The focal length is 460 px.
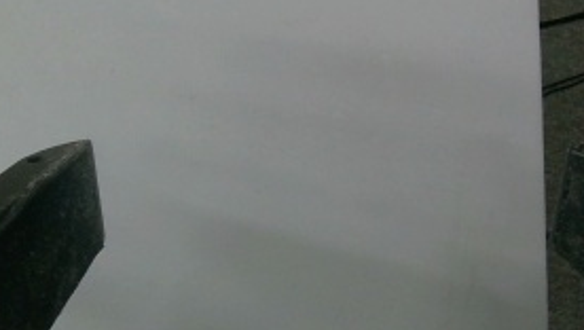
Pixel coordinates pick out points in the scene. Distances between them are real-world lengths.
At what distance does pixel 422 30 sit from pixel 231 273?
0.101 m

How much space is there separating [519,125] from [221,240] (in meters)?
0.094

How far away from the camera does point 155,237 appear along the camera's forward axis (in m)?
0.128

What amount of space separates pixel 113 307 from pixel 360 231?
6.8 centimetres

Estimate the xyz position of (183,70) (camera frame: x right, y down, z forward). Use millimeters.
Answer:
(-36, -32, 152)

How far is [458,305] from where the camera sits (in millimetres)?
117

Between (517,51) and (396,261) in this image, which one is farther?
(517,51)

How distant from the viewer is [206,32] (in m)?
0.159

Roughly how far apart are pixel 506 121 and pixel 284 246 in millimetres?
77

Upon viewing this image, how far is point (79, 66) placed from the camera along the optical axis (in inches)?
6.09

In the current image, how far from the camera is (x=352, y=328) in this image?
0.381 feet

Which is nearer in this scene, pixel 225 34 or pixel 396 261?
pixel 396 261

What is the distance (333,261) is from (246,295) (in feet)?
0.079

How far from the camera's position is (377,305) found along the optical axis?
0.387 ft

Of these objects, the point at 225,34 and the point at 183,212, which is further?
the point at 225,34

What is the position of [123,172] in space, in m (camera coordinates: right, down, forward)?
(-0.050, 0.002, 0.136)

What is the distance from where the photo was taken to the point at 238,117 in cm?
14.3

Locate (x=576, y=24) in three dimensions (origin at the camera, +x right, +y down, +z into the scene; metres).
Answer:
(0.591, -0.293, 0.934)

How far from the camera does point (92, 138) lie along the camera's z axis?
0.142 meters

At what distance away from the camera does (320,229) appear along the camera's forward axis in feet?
0.417

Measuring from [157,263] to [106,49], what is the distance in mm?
79
